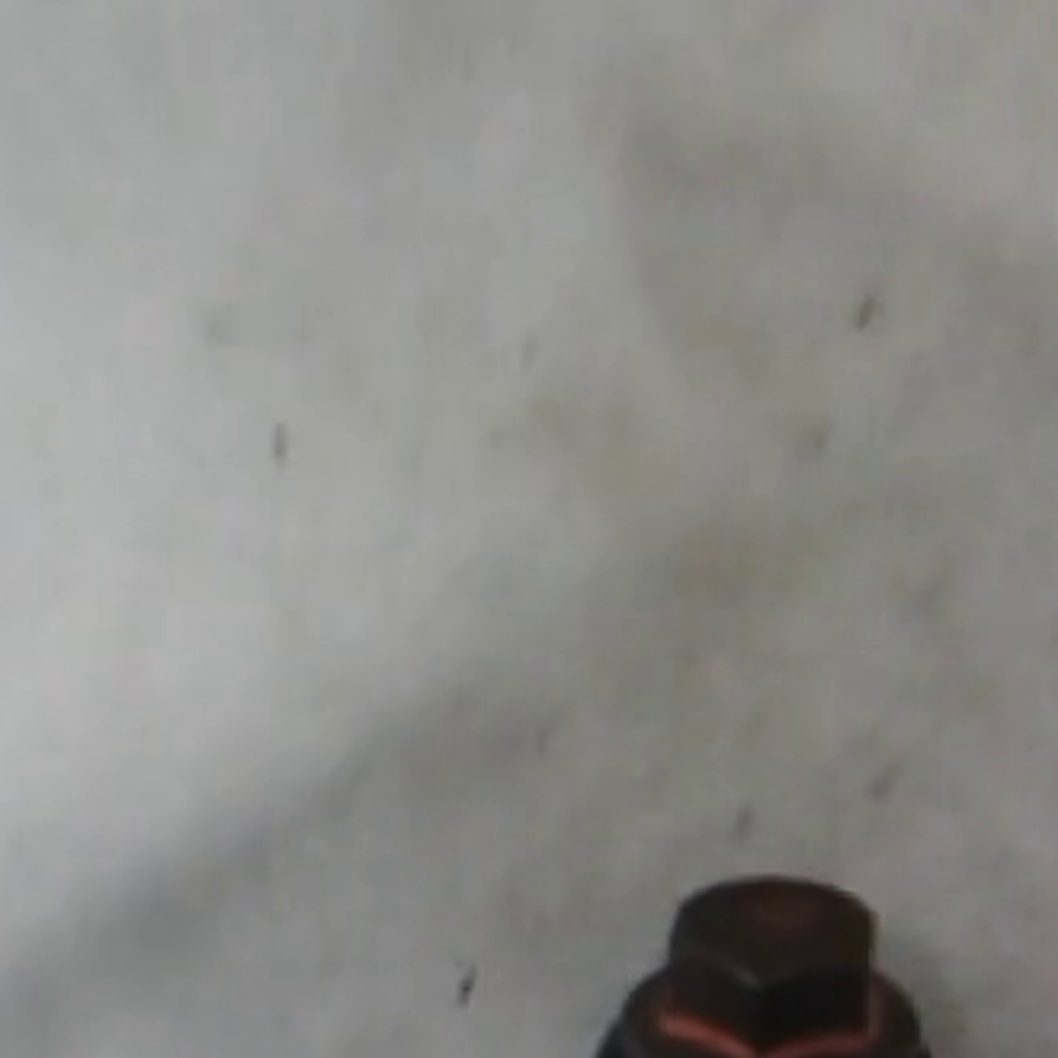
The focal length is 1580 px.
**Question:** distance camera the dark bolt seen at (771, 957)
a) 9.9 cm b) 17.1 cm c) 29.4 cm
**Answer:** a

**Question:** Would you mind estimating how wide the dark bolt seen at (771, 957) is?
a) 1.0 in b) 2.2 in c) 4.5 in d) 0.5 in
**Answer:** d

